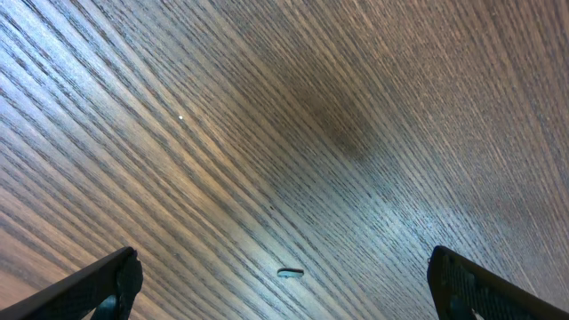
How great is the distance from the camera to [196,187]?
0.389ft

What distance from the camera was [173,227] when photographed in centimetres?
12.7

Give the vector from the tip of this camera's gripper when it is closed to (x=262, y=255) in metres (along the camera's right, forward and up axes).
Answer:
(-0.010, 0.041, -0.011)

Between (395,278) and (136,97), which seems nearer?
(136,97)

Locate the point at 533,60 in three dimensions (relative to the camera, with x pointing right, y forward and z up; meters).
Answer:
(0.090, 0.103, 0.036)

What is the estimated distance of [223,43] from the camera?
0.096m

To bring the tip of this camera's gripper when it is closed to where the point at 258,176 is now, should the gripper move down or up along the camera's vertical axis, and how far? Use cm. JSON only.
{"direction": "up", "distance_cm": 2.7}

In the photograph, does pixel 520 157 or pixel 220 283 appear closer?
pixel 520 157

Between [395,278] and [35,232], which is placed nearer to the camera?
[35,232]

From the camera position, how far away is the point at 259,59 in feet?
0.323

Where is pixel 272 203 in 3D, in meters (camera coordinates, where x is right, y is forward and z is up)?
(-0.006, 0.124, -0.018)

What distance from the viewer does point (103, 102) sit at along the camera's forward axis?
0.102 meters

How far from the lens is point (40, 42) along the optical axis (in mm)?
93

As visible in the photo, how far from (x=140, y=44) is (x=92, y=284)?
73mm

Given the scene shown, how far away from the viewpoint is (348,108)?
107mm

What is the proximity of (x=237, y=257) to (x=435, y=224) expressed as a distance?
94 mm

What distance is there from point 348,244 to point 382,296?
1.70 inches

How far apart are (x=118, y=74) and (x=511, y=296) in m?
0.127

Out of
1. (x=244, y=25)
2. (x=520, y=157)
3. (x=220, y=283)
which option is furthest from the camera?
(x=220, y=283)

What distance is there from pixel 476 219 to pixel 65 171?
0.179m

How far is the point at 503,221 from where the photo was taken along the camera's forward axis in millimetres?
135

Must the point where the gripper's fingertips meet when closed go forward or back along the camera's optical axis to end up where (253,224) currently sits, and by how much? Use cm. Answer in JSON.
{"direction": "forward", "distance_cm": 3.3}

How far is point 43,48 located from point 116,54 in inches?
0.91

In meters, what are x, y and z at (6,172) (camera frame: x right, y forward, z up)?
(-0.109, 0.112, -0.004)

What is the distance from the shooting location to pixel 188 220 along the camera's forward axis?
0.413 ft

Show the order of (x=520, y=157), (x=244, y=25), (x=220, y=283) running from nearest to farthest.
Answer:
(x=244, y=25)
(x=520, y=157)
(x=220, y=283)

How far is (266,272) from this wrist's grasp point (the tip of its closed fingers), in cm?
5.1
